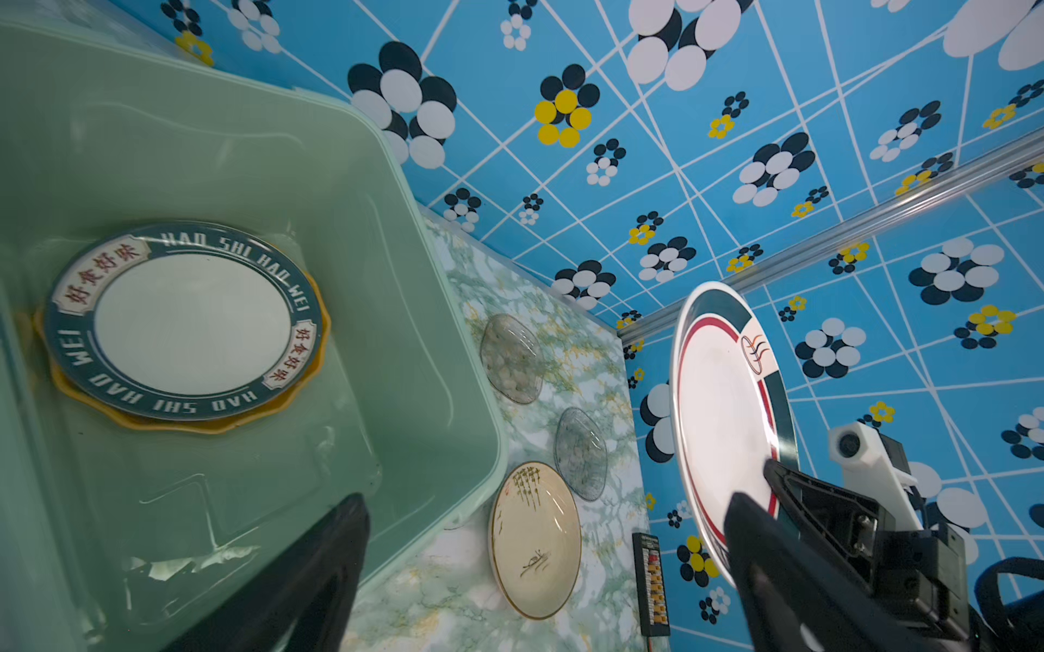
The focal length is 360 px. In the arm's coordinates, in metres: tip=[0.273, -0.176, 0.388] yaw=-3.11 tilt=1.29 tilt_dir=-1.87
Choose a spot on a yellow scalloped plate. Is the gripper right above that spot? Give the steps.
Yellow scalloped plate: at (191, 427)
Spot straight below the gripper: (194, 583)
Error right in the image ≈ -0.053 m
Error up in the image ≈ 0.098 m
Image right, in the arm's axes = (cos(yaw), sin(yaw)) = (cos(-3.11), sin(-3.11)) = (-1.000, -0.032)
Image up, in the arm's axes = (-sin(yaw), cos(yaw)) = (0.032, -1.000)
Move = error right · image right + error up · image up = -0.053 · (-1.000, -0.032) + 0.098 · (0.032, -1.000) = (0.056, -0.096) m
New position = tip + move = (0.273, -0.176) + (0.056, -0.096) = (0.329, -0.272) m
Length of the move = √(0.056² + (-0.096)²) = 0.111 m
Lined up (within 0.02 m)? 0.111 ≥ 0.02, so no
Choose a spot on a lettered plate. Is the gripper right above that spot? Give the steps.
Lettered plate: at (192, 320)
Spot straight below the gripper: (194, 583)
Error right in the image ≈ -0.093 m
Error up in the image ≈ 0.183 m
Image right, in the arm's axes = (cos(yaw), sin(yaw)) = (cos(-3.11), sin(-3.11)) = (-1.000, -0.032)
Image up, in the arm's axes = (-sin(yaw), cos(yaw)) = (0.032, -1.000)
Move = error right · image right + error up · image up = -0.093 · (-1.000, -0.032) + 0.183 · (0.032, -1.000) = (0.099, -0.180) m
New position = tip + move = (0.273, -0.176) + (0.099, -0.180) = (0.372, -0.356) m
Length of the move = √(0.099² + (-0.180)²) = 0.205 m
Lined up (within 0.02 m)? 0.205 ≥ 0.02, so no
